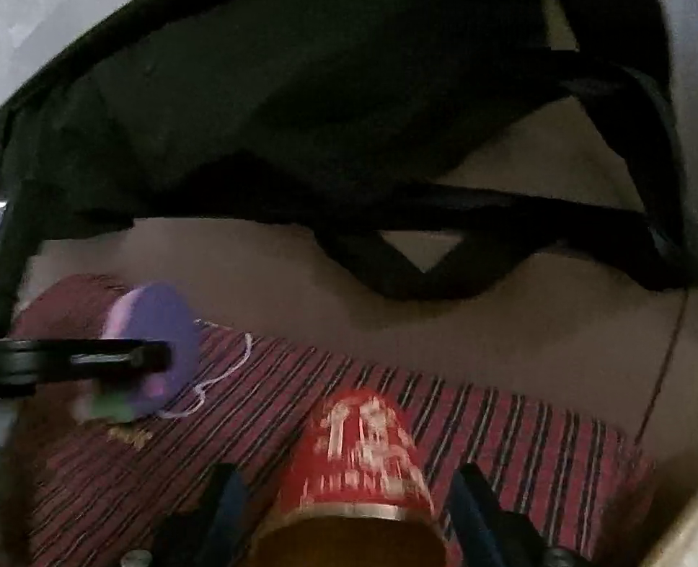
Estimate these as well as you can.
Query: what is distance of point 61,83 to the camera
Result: 35.0 centimetres.
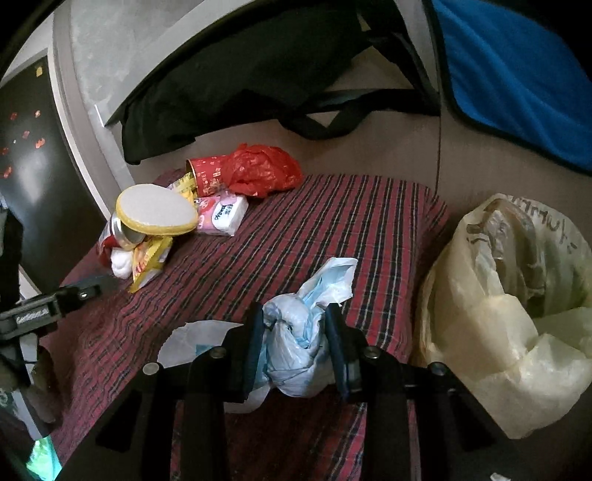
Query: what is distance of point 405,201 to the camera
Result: 23.3 centimetres.
